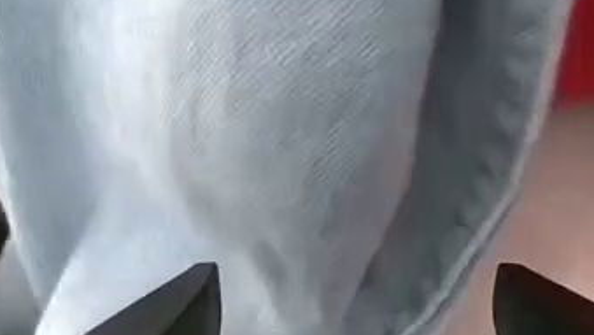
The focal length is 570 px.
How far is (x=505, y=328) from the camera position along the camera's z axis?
0.319 feet

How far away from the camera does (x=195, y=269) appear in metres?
0.099

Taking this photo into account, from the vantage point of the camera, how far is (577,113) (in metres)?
0.218

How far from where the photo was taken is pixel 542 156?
215 mm

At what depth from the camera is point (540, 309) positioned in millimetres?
86

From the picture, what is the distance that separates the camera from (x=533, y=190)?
0.210 meters

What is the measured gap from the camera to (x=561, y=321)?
80mm

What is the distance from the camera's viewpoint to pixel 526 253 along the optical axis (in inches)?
7.85

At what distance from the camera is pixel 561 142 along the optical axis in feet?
0.704
